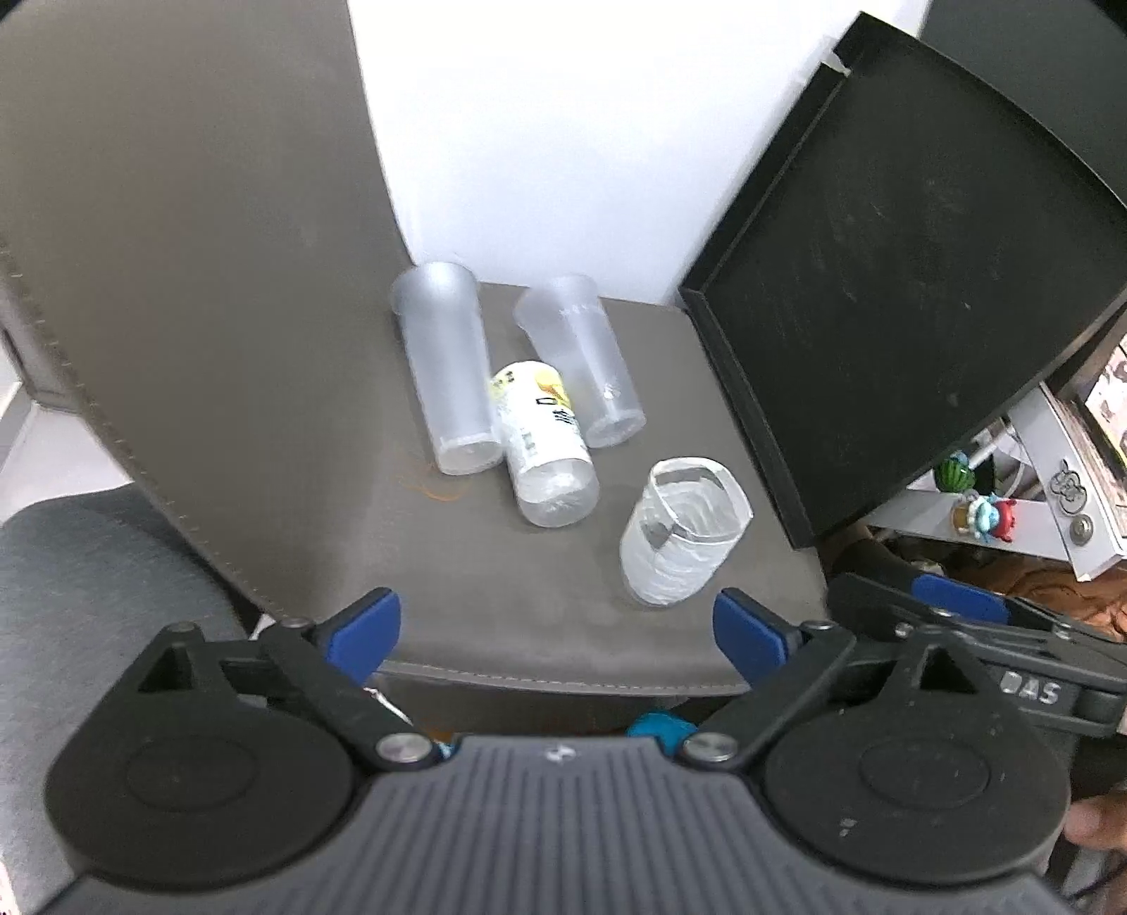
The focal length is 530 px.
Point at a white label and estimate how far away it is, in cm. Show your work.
Pixel: (534, 408)
Edge pixels: (501, 424), (570, 409)
Size in pixels = √((570 - 501)² + (424 - 409)²) = 71 px
Physical size ≈ 5.5 cm
Distance = focal length · physical size / size in pixels = 530 · 5.5 / 71 = 41.1 cm
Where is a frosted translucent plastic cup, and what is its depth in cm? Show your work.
Pixel: (436, 303)
Edge pixels: (412, 374), (488, 362)
Size in pixels = √((488 - 412)² + (374 - 362)²) = 77 px
Physical size ≈ 6.5 cm
Distance = focal length · physical size / size in pixels = 530 · 6.5 / 77 = 44.7 cm
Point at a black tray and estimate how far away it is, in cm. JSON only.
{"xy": [913, 252], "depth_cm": 33.9}
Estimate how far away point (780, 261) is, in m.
0.488
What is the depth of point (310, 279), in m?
0.309
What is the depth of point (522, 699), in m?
0.351
